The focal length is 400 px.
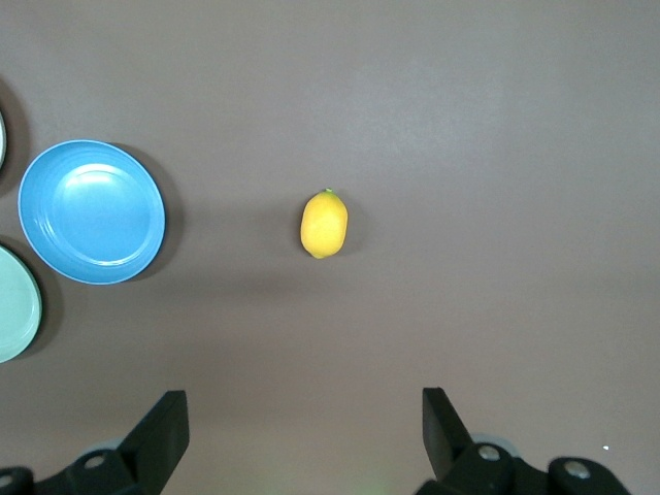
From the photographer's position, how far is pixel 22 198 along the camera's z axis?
1.773 ft

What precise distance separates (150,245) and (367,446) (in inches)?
18.07

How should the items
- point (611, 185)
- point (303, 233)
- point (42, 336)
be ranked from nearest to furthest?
point (303, 233) → point (611, 185) → point (42, 336)

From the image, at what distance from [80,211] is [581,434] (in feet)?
2.747

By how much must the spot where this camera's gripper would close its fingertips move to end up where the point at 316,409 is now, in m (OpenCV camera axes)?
(-0.015, 0.195, 0.467)

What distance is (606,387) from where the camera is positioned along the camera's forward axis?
619 millimetres

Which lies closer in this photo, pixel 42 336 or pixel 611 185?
pixel 611 185

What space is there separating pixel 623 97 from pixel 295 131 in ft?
1.460

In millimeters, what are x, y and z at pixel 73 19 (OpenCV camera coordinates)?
(-340, -302, 519)

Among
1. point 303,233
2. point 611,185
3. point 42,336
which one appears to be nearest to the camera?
point 303,233

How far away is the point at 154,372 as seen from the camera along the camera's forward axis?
0.620 meters

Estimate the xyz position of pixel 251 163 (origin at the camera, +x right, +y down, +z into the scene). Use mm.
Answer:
(-113, -119, 555)

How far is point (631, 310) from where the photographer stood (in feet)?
1.946

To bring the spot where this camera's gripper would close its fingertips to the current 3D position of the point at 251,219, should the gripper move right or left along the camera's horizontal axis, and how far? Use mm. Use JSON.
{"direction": "left", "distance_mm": 105}

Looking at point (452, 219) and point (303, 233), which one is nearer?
point (303, 233)

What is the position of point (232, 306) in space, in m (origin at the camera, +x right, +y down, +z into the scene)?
(-0.150, 0.086, 0.597)

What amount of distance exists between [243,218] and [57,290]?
0.307 meters

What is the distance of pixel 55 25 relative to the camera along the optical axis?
1.709 feet

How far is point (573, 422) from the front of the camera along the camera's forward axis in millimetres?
632

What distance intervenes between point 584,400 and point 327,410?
0.406 meters

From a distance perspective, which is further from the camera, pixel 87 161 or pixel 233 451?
pixel 233 451

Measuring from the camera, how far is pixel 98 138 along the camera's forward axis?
1.801ft

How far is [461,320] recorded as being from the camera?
0.598 meters

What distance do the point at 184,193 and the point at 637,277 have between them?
2.204 feet

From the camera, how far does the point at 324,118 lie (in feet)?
1.777

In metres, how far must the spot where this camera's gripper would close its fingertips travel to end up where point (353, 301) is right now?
0.432

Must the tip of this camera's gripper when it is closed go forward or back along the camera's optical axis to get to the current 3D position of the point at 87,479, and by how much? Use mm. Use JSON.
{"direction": "back", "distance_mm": 68}
